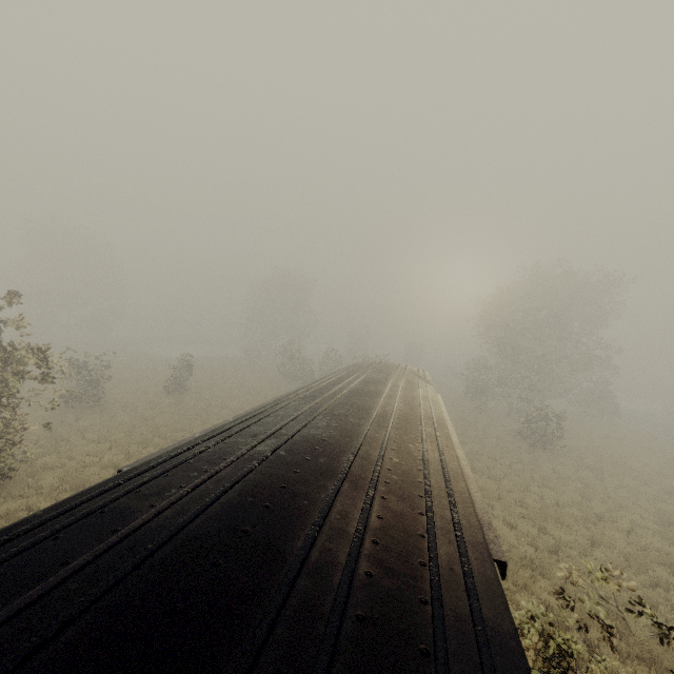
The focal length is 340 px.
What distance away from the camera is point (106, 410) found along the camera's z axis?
21.2 metres

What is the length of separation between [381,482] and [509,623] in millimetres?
1481

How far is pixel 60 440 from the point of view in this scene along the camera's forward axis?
1673 cm

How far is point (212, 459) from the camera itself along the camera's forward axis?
3531 mm

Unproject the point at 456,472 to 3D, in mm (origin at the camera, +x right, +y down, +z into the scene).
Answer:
(1494, 1691, 4211)

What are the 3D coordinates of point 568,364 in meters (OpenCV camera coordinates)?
(18.69, 2.26, 27.25)

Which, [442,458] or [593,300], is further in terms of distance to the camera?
[593,300]

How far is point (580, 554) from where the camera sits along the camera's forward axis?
1173 centimetres

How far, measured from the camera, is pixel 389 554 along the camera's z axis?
2.32 meters

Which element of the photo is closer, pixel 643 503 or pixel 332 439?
pixel 332 439

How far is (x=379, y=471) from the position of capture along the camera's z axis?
139 inches

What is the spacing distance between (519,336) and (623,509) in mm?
16612

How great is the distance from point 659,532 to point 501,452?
333 inches

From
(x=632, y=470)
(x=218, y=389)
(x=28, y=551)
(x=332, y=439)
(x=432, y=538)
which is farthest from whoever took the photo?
(x=218, y=389)

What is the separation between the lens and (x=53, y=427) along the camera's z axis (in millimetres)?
18031

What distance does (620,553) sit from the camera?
39.4 ft

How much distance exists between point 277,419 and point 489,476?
16.3 metres

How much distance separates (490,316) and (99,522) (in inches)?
1257

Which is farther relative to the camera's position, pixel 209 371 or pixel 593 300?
pixel 209 371

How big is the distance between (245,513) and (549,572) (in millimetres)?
12230

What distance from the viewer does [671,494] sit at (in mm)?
17219

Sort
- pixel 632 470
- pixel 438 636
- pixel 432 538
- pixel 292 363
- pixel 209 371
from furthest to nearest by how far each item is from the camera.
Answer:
pixel 209 371 > pixel 292 363 > pixel 632 470 > pixel 432 538 > pixel 438 636
